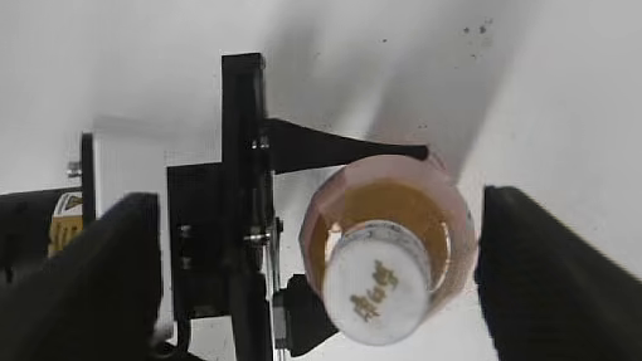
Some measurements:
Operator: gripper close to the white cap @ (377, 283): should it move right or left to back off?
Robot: Left
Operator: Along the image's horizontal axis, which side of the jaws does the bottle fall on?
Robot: Right
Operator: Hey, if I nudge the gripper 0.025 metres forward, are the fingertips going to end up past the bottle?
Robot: Nope
